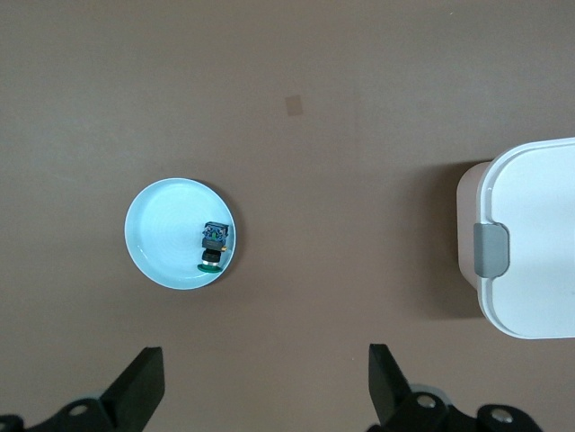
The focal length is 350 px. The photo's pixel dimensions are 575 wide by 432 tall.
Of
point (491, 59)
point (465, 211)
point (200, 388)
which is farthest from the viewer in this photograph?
point (200, 388)

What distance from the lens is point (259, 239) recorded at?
0.580 metres

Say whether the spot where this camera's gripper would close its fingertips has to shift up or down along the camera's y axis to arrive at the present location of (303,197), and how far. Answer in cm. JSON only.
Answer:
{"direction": "up", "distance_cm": 9.8}

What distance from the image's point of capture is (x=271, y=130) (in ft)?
1.809

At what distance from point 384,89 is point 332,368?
47.1 centimetres

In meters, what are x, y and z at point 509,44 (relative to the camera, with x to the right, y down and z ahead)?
(0.326, -0.260, 0.513)

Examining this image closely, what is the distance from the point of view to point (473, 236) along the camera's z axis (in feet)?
1.421

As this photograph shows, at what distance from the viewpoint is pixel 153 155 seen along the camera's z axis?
1.865ft

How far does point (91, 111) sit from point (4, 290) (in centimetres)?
36.2

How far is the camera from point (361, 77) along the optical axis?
1.745ft

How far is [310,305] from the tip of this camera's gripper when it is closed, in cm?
43.8

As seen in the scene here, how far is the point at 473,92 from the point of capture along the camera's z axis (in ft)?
1.725

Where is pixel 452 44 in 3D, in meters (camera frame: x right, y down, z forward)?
(0.243, -0.263, 0.518)

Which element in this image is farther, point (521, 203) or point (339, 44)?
point (339, 44)

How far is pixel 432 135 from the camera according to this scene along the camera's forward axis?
1.767 ft

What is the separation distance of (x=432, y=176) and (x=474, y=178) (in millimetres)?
106

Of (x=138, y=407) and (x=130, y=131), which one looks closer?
(x=138, y=407)

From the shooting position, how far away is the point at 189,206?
57.6 cm

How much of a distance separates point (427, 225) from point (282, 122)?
0.284 metres

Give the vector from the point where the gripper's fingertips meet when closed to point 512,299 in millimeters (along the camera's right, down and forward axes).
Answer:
(277, 33, 250)

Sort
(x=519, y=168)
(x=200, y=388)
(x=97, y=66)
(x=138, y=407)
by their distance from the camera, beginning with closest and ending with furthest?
(x=138, y=407), (x=519, y=168), (x=97, y=66), (x=200, y=388)

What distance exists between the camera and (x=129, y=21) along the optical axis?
0.539 meters

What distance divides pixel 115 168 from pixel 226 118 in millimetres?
206

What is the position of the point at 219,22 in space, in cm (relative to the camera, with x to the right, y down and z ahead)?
(-10.9, -30.2, 53.2)

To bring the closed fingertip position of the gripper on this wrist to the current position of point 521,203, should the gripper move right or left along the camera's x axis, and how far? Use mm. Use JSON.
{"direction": "right", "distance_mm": 276}

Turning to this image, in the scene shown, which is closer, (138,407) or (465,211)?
(138,407)

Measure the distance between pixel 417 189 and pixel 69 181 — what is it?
0.576 meters
